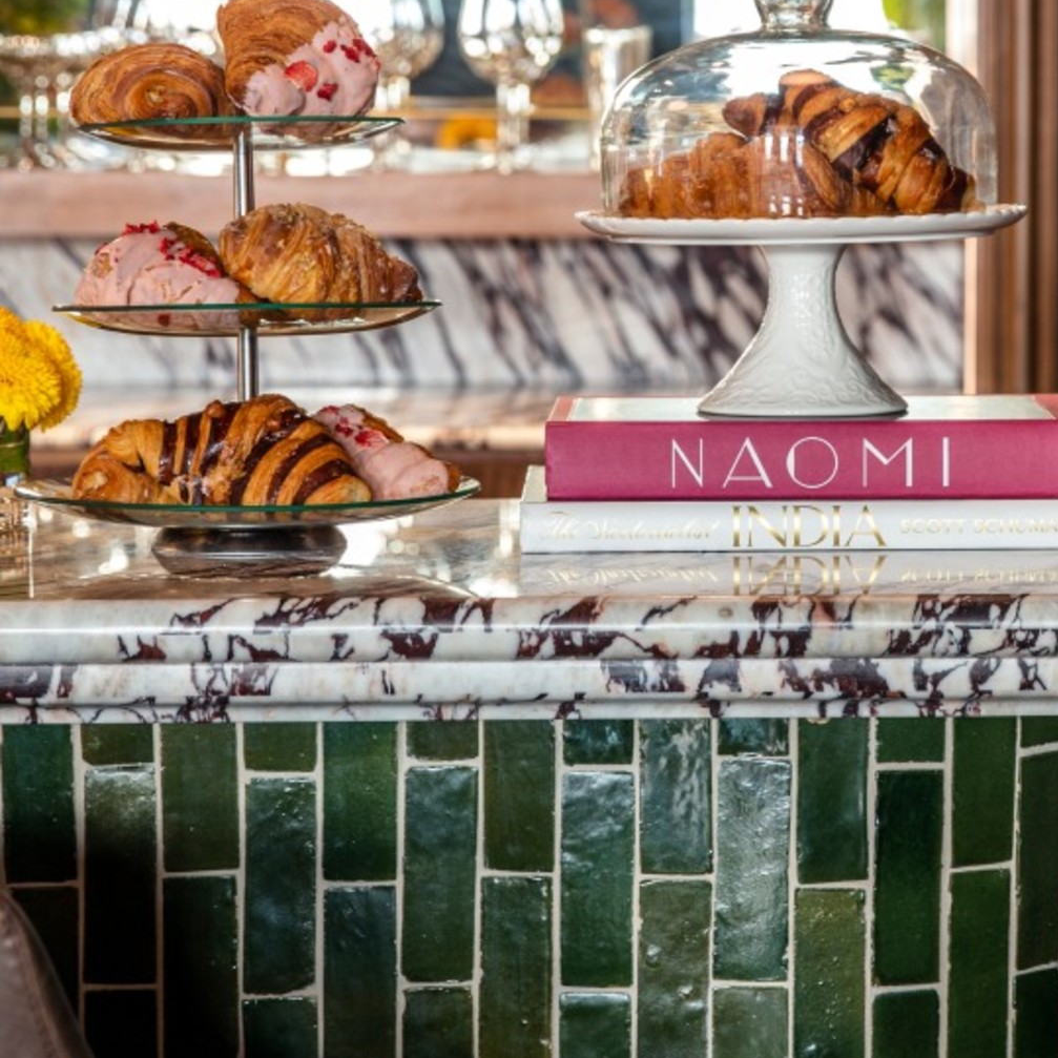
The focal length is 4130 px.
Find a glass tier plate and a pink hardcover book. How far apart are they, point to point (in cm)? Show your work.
Glass tier plate: at (234, 514), depth: about 265.0 cm
Pink hardcover book: at (821, 451), depth: about 265.9 cm
Difference across the image: about 37.9 cm
Depth difference = 265.9 - 265.0 = 0.9 cm
Total distance = sqrt(difference across the image^2 + depth difference^2) = sqrt(37.9^2 + 0.9^2) = 37.9 cm
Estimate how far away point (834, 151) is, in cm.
271.9
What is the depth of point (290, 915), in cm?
267.4
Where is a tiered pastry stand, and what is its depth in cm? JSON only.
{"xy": [248, 328], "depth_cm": 275.6}
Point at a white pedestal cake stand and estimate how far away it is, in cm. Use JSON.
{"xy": [805, 306], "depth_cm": 278.5}
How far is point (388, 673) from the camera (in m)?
2.490
